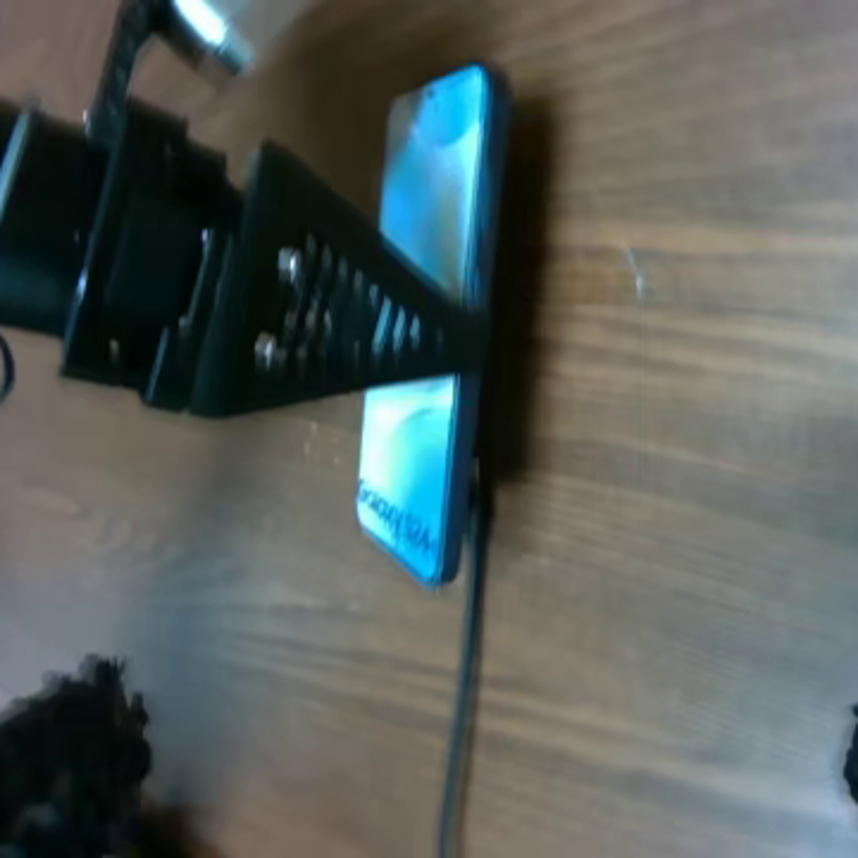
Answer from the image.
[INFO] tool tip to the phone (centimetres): 18.6
